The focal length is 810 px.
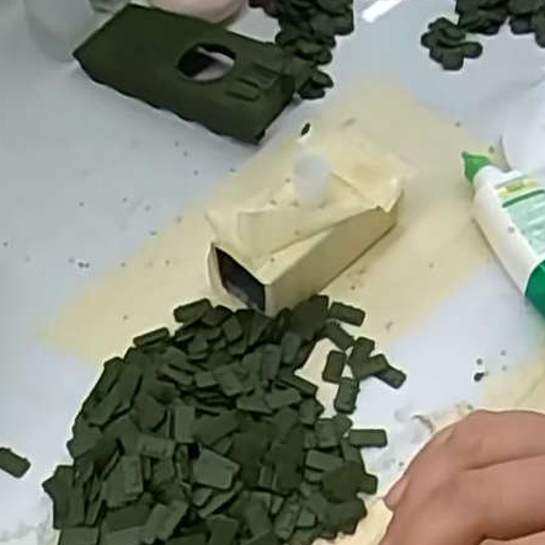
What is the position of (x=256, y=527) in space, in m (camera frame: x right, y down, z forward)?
(-0.005, 0.085, 0.260)

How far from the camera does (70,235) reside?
13.93 inches

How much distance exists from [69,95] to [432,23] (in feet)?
0.601

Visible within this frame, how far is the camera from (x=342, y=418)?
0.959 feet

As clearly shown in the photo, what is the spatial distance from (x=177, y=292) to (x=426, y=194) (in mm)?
115

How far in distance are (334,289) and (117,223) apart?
100 millimetres

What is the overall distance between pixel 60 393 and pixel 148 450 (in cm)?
5.3

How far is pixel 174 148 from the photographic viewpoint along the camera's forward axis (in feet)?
1.253

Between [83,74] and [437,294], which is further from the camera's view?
[83,74]

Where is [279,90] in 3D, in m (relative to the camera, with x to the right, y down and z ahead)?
(0.004, -0.079, 0.381)

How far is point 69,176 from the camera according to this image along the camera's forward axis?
1.231 ft

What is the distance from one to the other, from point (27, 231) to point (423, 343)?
0.568ft

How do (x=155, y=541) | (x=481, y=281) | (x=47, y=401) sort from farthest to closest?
(x=481, y=281) > (x=47, y=401) > (x=155, y=541)

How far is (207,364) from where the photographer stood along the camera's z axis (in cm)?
29.3

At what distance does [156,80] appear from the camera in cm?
39.0

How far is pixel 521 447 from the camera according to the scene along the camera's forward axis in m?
0.213

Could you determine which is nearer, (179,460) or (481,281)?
(179,460)

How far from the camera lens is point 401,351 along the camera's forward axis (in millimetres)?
309

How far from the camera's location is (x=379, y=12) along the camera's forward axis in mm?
435

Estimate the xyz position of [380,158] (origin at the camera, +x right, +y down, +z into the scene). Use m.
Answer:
(0.043, -0.044, 0.329)

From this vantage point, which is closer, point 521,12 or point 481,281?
point 481,281

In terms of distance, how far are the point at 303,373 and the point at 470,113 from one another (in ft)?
0.525

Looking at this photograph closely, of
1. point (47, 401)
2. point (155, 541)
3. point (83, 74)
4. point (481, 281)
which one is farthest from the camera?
point (83, 74)
